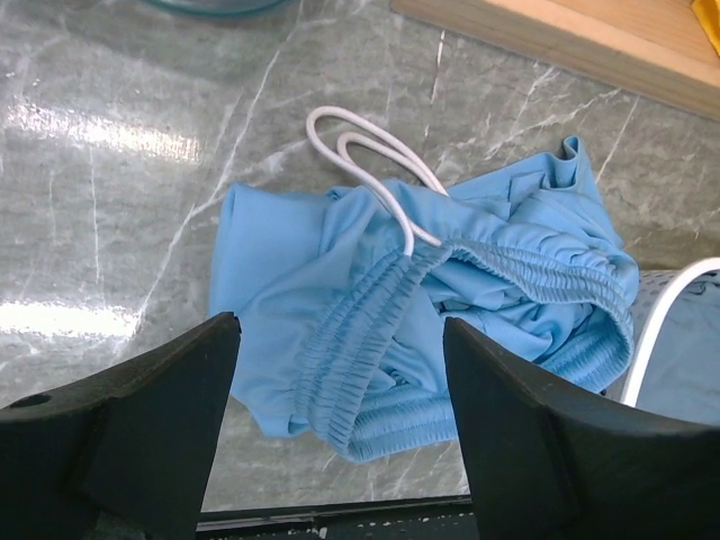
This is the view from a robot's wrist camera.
depth from camera for the spot at (44, 250)
Looks like 0.268m.

The spot at (561, 43) closer than the spot at (34, 216)?
nope

Pick the nearer of the spot at (95, 126) and the spot at (619, 309).
The spot at (95, 126), by the look of it.

the spot at (125, 205) further from lens than the spot at (550, 339)
nope

